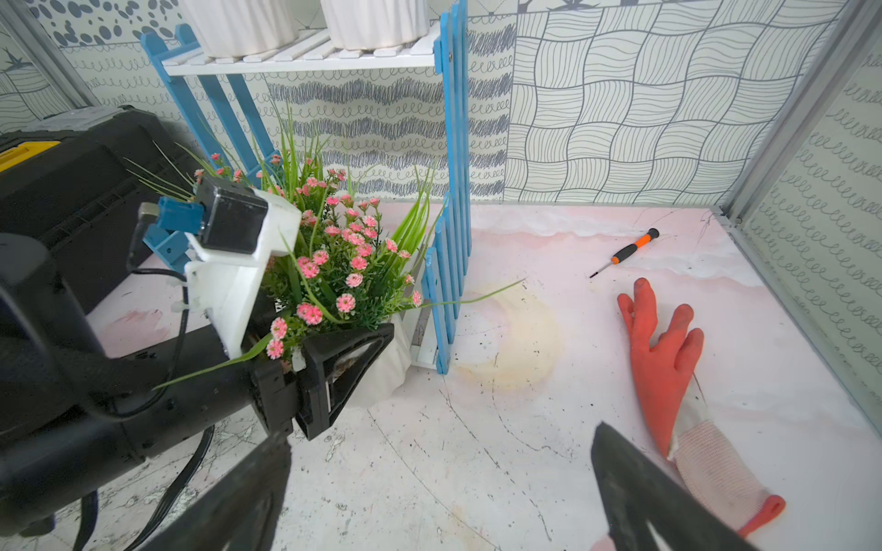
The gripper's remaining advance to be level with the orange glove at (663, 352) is 19.2 cm.
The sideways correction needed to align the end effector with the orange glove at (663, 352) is 23.4 cm right.
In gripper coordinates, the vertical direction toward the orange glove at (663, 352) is down.
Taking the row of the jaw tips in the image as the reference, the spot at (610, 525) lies below it.
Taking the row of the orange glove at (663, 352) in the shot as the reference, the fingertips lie below it.
